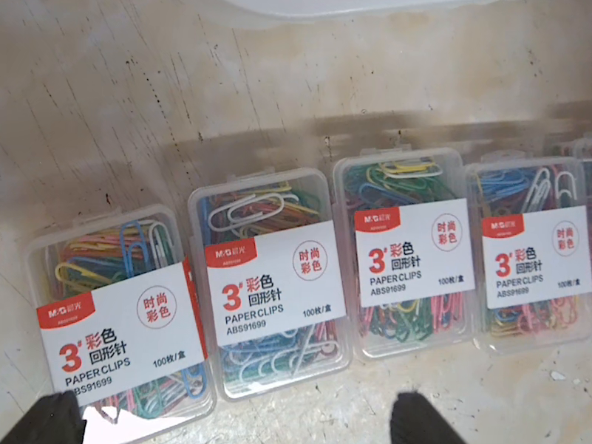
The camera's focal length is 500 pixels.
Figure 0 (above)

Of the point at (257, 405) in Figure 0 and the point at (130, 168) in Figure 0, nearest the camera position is the point at (130, 168) in Figure 0.
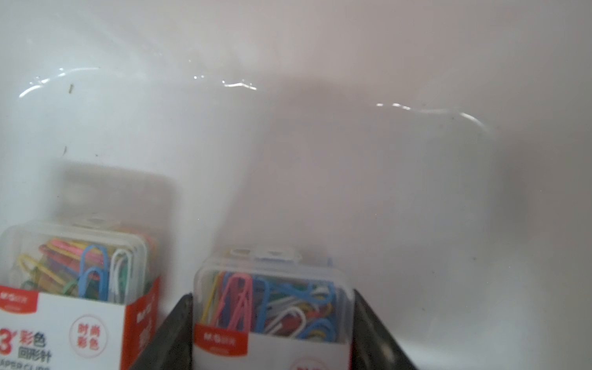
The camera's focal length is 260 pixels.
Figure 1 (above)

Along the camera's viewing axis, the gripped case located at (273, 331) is 7.3 cm out.
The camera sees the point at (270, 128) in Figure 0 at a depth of 19.2 cm.
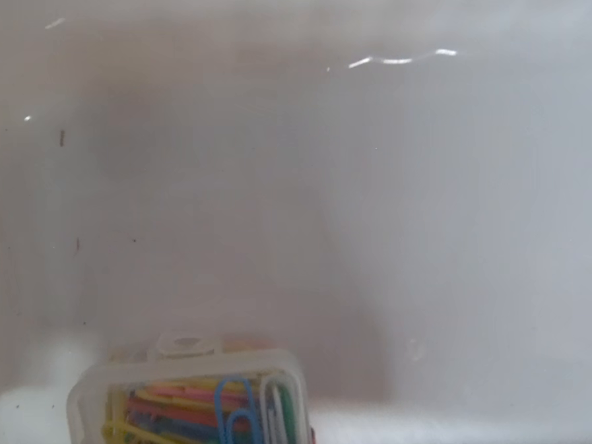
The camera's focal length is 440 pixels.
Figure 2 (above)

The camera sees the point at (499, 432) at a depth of 11.9 cm.
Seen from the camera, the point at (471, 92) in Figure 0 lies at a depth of 21.8 cm.
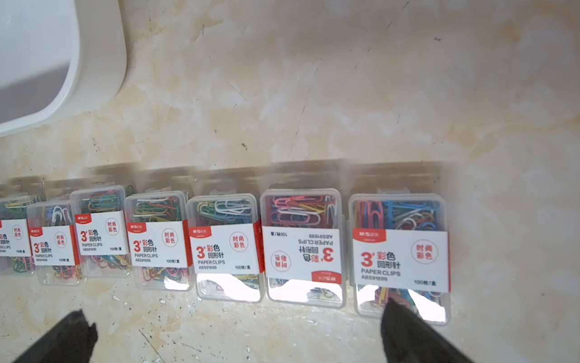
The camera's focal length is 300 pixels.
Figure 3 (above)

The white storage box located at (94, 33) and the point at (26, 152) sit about 16.8 cm from each other.
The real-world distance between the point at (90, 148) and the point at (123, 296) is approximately 13.0 cm.
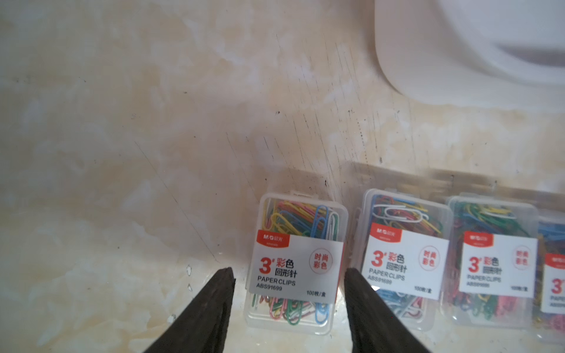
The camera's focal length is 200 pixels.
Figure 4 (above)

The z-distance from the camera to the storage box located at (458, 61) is 8.2 cm.
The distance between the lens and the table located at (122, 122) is 12.5 cm.
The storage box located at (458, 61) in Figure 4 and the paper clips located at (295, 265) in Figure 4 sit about 11.5 cm from each other.
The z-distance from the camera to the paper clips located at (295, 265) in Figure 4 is 10.6 cm.
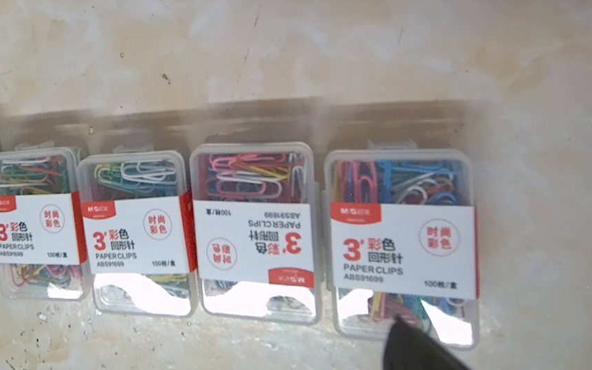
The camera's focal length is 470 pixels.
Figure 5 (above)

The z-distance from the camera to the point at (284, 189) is 20.1 cm.
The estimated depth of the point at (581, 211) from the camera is 22.1 cm.
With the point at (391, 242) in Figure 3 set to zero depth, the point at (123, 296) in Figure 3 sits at 7.3 cm.
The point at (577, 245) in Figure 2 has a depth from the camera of 11.6 cm.
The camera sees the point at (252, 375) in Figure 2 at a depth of 8.6 cm.
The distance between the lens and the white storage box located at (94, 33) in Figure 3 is 17.7 cm.
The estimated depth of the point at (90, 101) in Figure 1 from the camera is 9.9 cm.
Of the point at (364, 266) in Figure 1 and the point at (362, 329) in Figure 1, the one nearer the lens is the point at (362, 329) in Figure 1.
